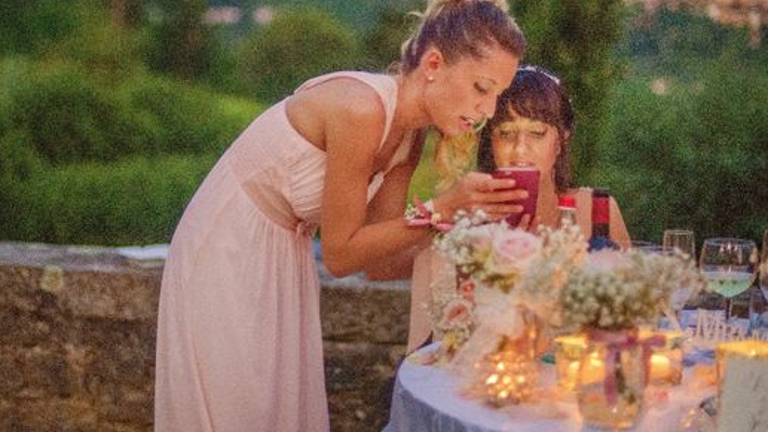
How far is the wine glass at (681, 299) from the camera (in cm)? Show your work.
Edges: (674, 229), (677, 318)
True size ≈ 22.9 cm
Apparent size = √((677 - 674)² + (318 - 229)²) = 89 px
Focal length ≈ 1180 px
Distance from the camera = focal length · true size / apparent size = 1180 · 22.9 / 89 = 303.6 cm
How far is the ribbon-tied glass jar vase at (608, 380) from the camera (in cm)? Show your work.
Edges: (613, 331), (613, 430)
True size ≈ 19.4 cm
Apparent size = 430 - 331 = 99 px
Distance from the camera = focal length · true size / apparent size = 1180 · 19.4 / 99 = 231.2 cm
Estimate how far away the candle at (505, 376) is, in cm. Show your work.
Edges: (481, 379), (537, 379)
True size ≈ 11.8 cm
Apparent size = 537 - 481 = 56 px
Distance from the camera = focal length · true size / apparent size = 1180 · 11.8 / 56 = 248.6 cm
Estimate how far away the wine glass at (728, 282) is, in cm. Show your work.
Edges: (728, 237), (728, 318)
True size ≈ 19.8 cm
Apparent size = 318 - 237 = 81 px
Distance from the camera = focal length · true size / apparent size = 1180 · 19.8 / 81 = 288.4 cm
